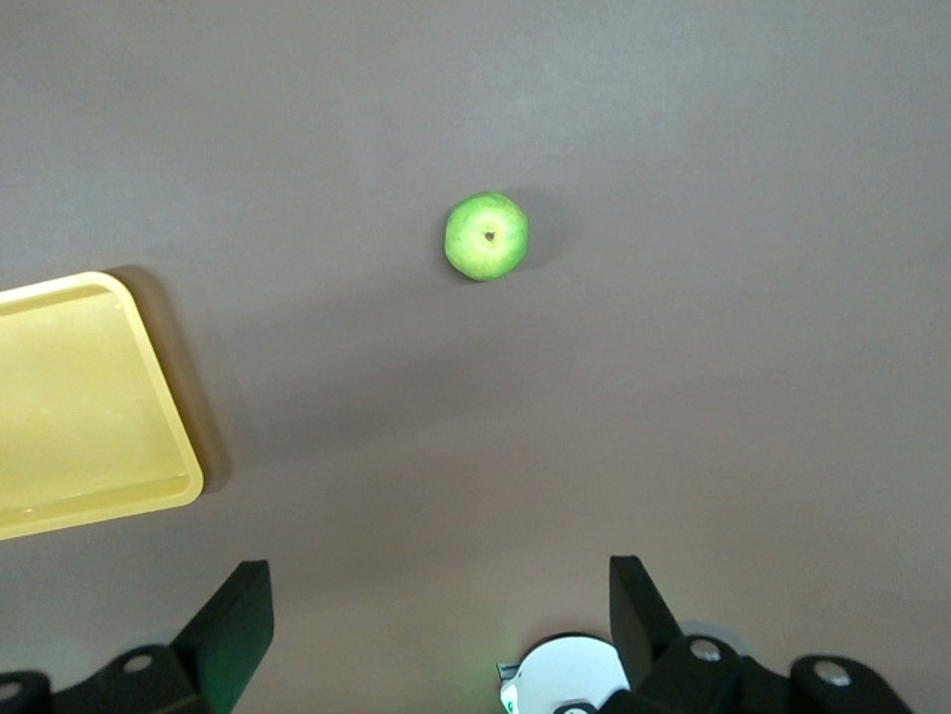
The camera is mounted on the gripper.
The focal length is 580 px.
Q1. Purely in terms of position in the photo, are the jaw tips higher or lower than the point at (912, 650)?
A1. The jaw tips are higher in the photo.

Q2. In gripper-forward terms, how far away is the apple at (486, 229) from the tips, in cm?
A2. Roughly 33.9 centimeters.

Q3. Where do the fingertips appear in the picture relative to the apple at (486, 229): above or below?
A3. The fingertips appear below the apple at (486, 229) in the picture.

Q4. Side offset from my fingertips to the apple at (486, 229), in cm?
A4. Roughly 2.0 centimeters right.

